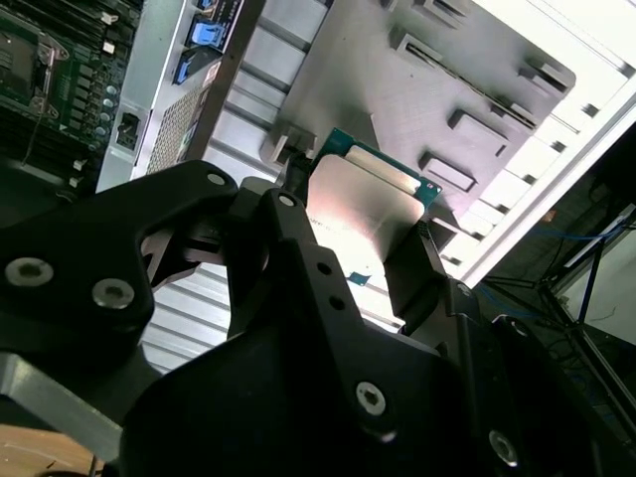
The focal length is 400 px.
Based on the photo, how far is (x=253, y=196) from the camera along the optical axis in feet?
0.402

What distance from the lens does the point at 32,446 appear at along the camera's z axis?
0.911m

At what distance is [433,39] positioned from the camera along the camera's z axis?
0.325m

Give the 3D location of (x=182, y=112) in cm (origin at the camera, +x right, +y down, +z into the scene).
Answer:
(-9.4, -8.6, 27.5)

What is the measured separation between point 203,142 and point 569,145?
1.162 ft

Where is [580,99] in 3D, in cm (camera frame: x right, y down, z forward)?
(24.3, -12.5, 35.8)

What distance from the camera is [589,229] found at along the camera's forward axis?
1.387 m

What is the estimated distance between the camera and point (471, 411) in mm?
75

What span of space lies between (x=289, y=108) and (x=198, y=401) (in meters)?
0.332

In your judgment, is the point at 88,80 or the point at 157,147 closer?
the point at 157,147

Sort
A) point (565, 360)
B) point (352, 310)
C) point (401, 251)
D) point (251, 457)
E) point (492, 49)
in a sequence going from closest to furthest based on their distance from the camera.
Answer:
point (251, 457) < point (352, 310) < point (401, 251) < point (492, 49) < point (565, 360)

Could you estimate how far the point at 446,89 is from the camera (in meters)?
0.348

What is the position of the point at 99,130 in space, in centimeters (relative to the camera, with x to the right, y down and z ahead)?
(-19.6, -9.5, 35.3)

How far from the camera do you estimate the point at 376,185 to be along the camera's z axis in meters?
0.156

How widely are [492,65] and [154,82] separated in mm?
282

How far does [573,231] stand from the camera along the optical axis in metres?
1.393

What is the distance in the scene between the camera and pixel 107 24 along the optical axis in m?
0.299

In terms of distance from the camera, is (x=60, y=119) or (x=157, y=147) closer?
(x=157, y=147)

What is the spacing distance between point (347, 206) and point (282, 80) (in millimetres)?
233

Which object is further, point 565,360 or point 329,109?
point 565,360

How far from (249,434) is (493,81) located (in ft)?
1.208

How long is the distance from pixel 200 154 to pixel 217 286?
0.648ft

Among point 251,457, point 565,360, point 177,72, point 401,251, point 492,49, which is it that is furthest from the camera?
point 565,360
